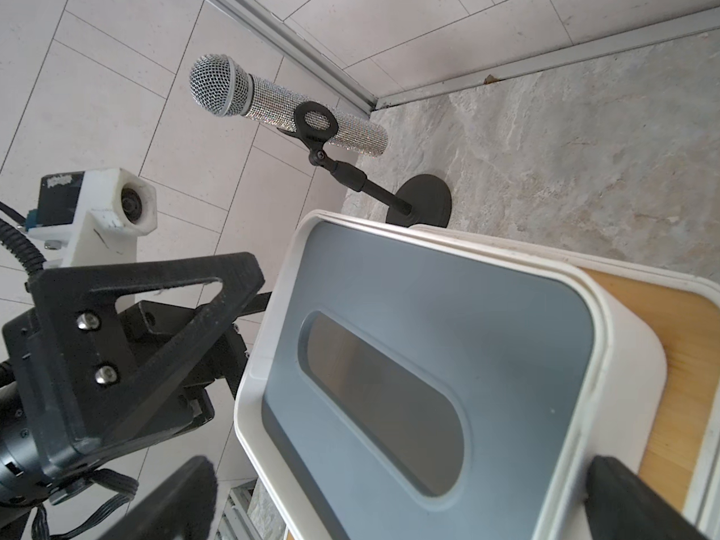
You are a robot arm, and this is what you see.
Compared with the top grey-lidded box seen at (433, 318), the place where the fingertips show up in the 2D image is lower.
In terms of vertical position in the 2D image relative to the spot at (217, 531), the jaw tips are further up.
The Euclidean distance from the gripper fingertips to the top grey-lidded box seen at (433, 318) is 5.9 cm.
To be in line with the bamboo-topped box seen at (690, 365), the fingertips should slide 9.7 cm to the right.
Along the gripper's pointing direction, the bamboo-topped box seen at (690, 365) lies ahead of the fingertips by 3.8 cm.
